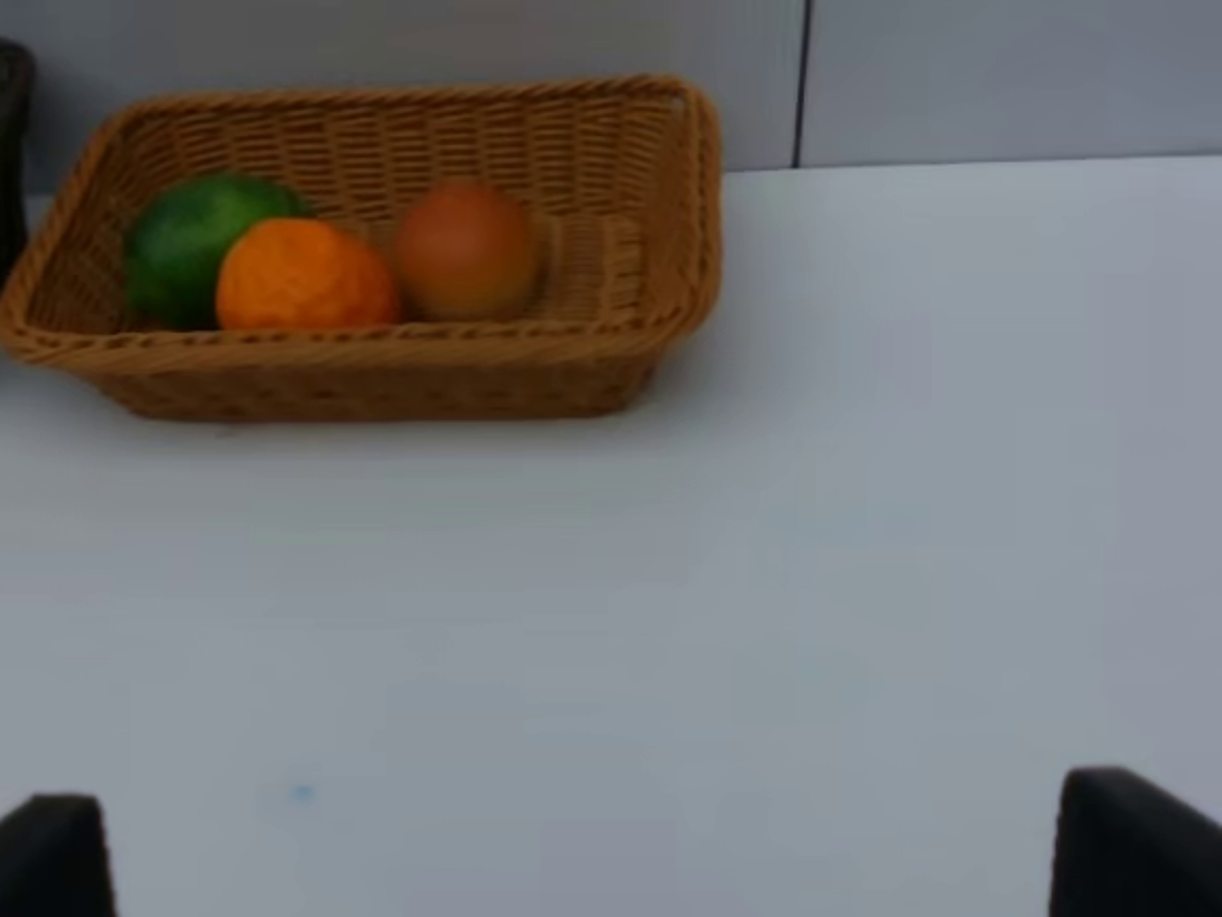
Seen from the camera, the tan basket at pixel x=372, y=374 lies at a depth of 51.4 centimeters.
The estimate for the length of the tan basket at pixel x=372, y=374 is 28.6 centimeters.
